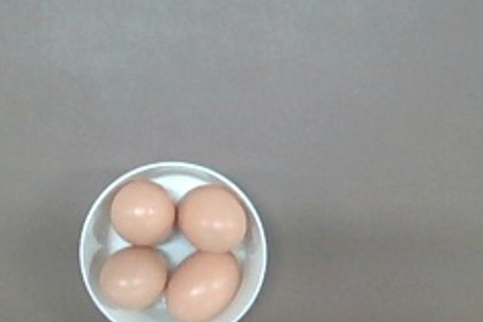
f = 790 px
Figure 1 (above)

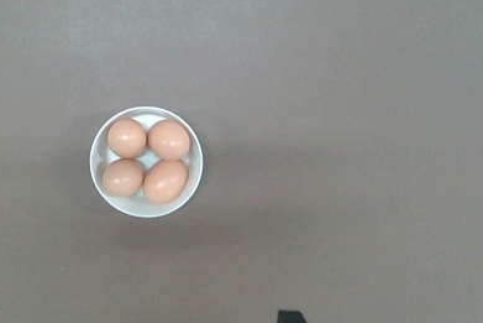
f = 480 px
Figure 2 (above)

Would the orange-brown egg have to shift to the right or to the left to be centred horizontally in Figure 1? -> right
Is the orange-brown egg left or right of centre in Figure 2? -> left
